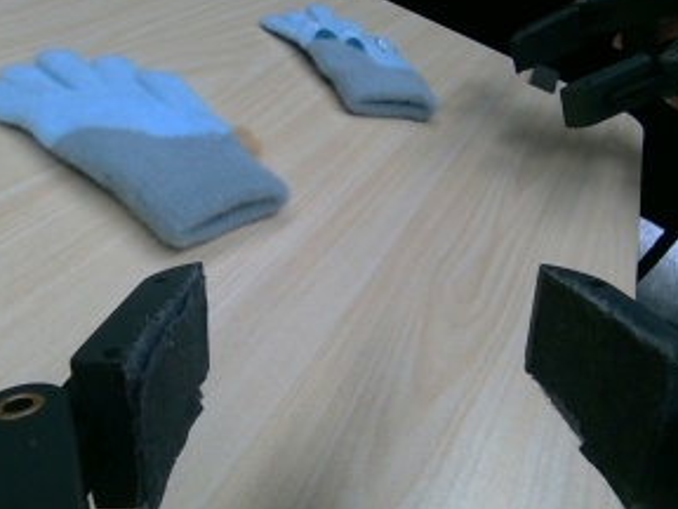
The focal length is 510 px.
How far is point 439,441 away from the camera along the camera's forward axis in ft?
0.510

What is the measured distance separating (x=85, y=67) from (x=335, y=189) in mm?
129

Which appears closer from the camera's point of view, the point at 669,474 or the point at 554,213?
the point at 669,474

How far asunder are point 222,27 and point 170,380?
29.9cm

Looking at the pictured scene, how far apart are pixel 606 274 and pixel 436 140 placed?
114mm

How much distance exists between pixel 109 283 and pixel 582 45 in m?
0.297

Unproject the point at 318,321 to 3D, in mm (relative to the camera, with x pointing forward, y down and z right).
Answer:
(176, 23, -7)

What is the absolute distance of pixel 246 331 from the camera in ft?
0.541

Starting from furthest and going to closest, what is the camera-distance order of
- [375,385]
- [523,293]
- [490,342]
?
1. [523,293]
2. [490,342]
3. [375,385]

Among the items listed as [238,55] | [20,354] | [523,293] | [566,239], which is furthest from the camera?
[238,55]

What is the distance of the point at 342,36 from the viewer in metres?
0.326

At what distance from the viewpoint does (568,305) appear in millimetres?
88

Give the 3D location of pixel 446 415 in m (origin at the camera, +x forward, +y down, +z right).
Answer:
(0.163, 0.052, 0.034)

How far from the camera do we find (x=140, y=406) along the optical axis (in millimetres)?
66

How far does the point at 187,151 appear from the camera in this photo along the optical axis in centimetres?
19.8

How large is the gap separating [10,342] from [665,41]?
1.142 feet

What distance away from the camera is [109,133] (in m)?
0.195

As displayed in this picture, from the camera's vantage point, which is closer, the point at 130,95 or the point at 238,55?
the point at 130,95

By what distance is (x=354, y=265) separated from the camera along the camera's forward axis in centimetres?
20.1

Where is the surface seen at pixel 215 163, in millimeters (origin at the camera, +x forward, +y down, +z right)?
(197, -35, -48)

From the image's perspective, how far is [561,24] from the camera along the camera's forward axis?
30.4cm

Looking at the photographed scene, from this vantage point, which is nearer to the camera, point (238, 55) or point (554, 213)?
point (554, 213)

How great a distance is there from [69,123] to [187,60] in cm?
10.3
